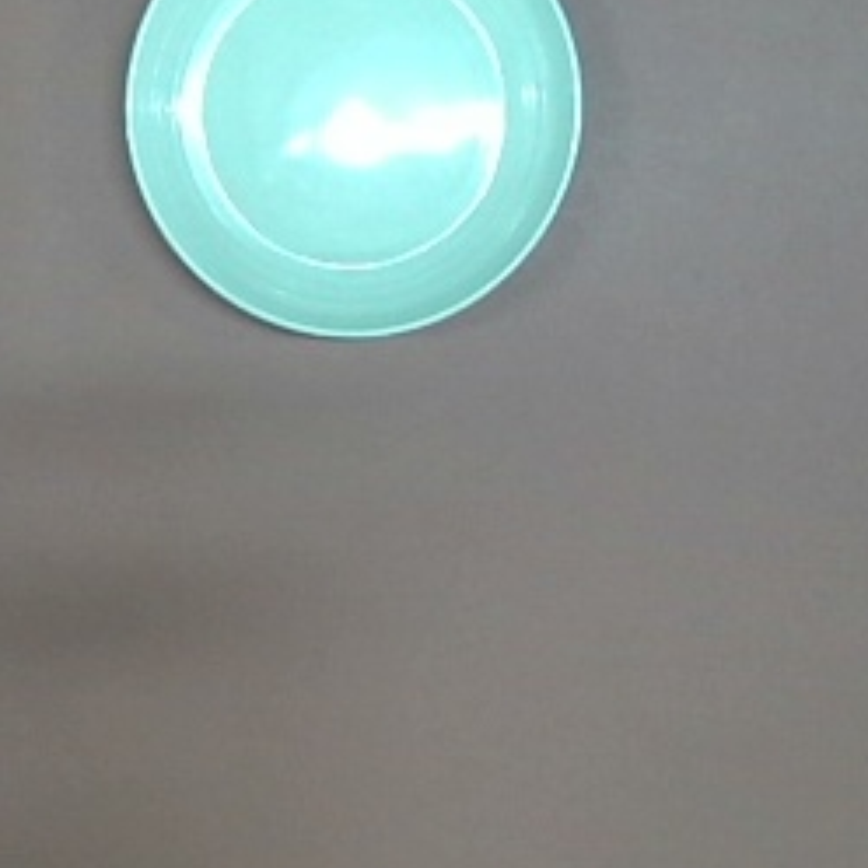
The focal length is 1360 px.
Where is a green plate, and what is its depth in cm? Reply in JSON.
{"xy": [351, 68], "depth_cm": 60.4}
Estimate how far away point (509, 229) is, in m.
0.599
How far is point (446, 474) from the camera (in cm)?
63.3
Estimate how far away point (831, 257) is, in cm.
61.6
